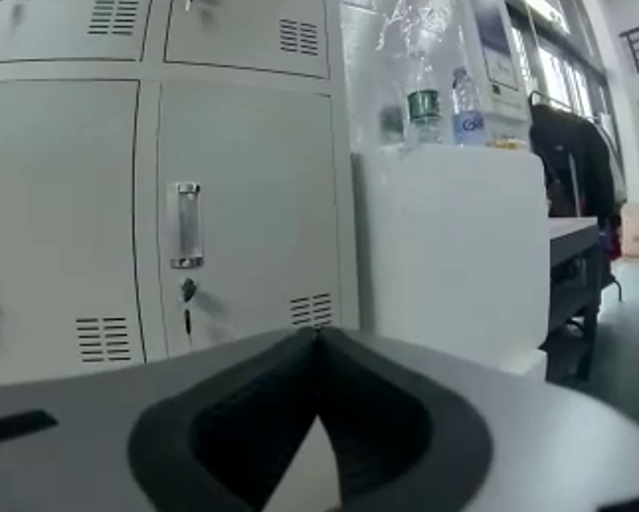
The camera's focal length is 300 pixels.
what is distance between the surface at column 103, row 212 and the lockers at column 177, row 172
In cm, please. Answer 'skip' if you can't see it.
11
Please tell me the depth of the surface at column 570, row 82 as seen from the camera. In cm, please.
234
